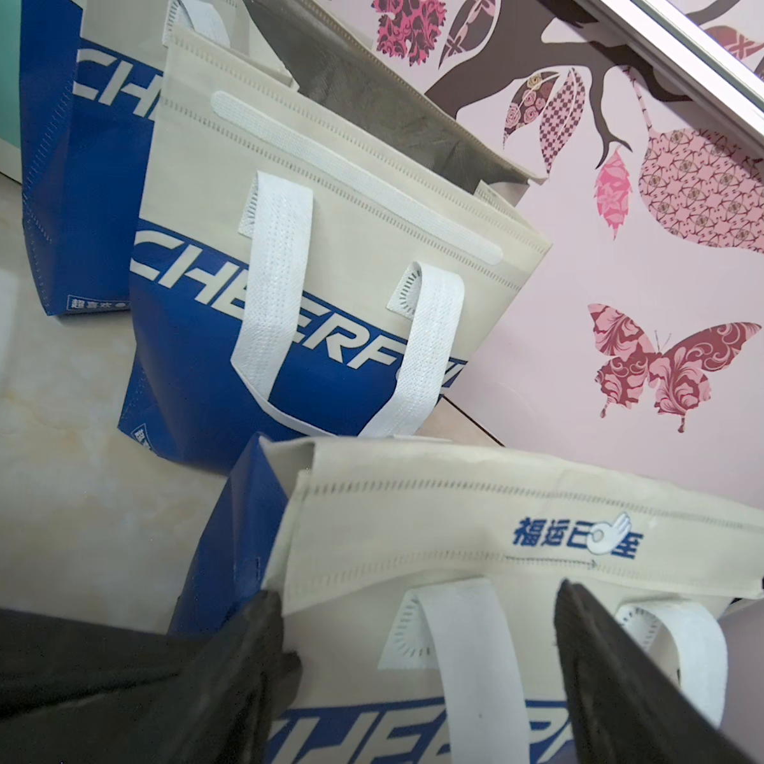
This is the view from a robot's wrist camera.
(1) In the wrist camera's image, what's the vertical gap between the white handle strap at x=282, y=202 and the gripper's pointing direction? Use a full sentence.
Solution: From the hand camera's perspective, the white handle strap at x=282, y=202 is offset from the gripper centerline by 6.2 cm up.
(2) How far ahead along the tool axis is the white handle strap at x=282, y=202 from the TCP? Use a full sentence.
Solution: The axial distance from the jaws to the white handle strap at x=282, y=202 is 14.9 cm.
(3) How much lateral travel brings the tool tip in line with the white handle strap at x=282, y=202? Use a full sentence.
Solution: The horizontal offset in the image from the tool tip to the white handle strap at x=282, y=202 is 6.5 cm left.
